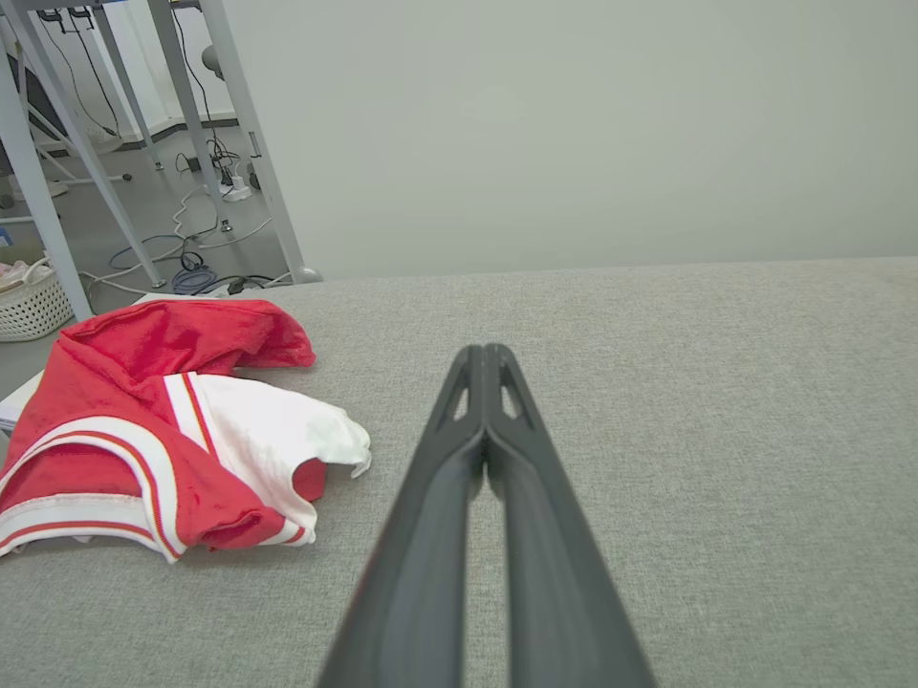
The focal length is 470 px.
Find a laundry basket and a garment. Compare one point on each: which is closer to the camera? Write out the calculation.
Laundry basket: at (11, 306), depth ≈ 102.0 cm
Garment: at (142, 431), depth ≈ 25.8 cm
Depths: 25.8 < 102.0
Closer: garment
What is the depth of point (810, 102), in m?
0.54
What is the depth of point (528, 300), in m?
0.41
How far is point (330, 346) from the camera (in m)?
0.38
